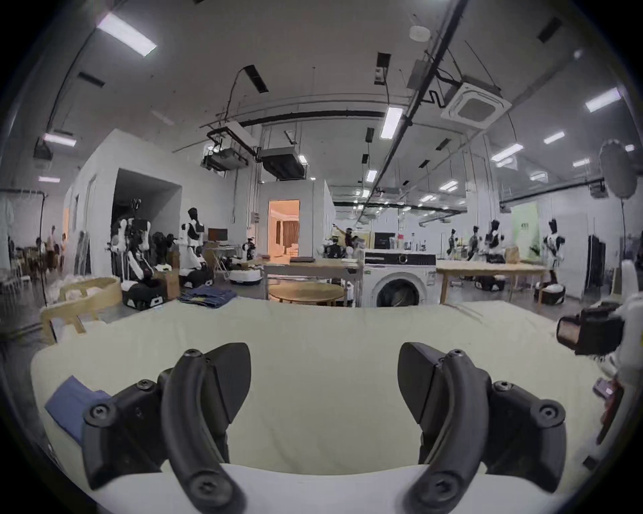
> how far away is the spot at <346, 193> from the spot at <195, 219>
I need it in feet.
23.2
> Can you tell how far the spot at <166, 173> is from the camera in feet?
10.8
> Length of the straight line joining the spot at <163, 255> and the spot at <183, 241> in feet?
3.2
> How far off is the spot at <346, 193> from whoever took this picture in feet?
28.8
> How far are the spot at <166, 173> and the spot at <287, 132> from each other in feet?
15.4
